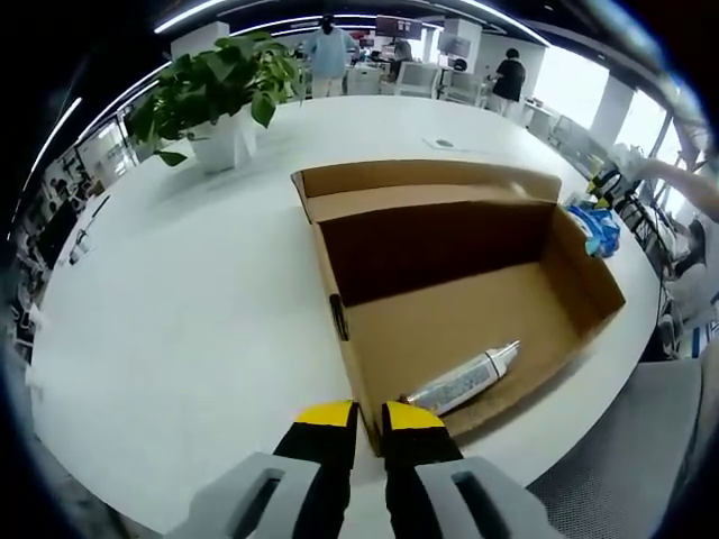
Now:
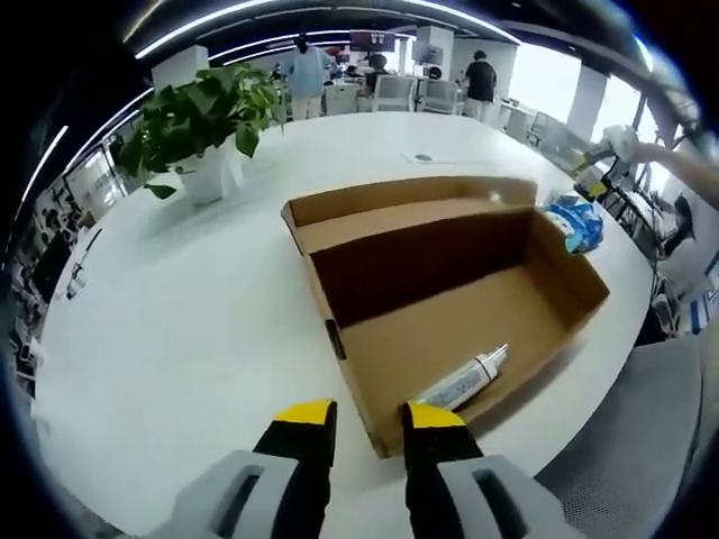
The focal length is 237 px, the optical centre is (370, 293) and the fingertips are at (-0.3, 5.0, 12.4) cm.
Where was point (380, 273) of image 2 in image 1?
[392, 251]
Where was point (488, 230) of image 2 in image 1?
[507, 220]
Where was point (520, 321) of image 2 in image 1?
[534, 319]
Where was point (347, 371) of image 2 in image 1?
[349, 353]
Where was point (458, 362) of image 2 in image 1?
[468, 355]
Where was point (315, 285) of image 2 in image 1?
[321, 256]
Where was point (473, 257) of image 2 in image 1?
[490, 247]
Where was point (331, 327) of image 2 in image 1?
[336, 303]
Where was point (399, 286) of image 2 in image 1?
[411, 268]
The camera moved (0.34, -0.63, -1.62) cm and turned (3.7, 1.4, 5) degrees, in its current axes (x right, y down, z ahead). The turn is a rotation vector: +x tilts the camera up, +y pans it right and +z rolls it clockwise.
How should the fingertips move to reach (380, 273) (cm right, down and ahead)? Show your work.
In image 1: (392, 251)
Lens distortion: small
Corrected for the turn = (392, 251) rotated by (-3.7, -1.4, -5) degrees = (383, 265)
Disparity in y = 265 − 273 = -8 px, too small to triangulate
Depth ≈ 22.6 cm
Right of the camera = (x − centre x) × depth ÷ focal length = (380 − 370) × 22.6 ÷ 237 = 1.0 cm
Down from the camera = (y − centre y) × depth ÷ focal length = (273 − 293) × 22.6 ÷ 237 = -1.9 cm
Offset = (right, down, depth) − fingertips = (1.0, -1.9, 22.6) − (-0.3, 5.0, 12.4) = (1.3, -6.9, 10.2) cm
Between the fingers? no
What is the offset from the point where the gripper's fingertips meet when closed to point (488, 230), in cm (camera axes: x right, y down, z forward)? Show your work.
In image 1: (507, 220)
Lens distortion: too large to triangulate
Depth ≈ 24.5 cm
Right of the camera ≈ 13.7 cm
Down from the camera ≈ -7.3 cm
Offset = (right, down, depth) − fingertips = (13.7, -7.3, 24.5) − (-0.3, 5.0, 12.4) = (14.0, -12.3, 12.1) cm
Between the fingers? no
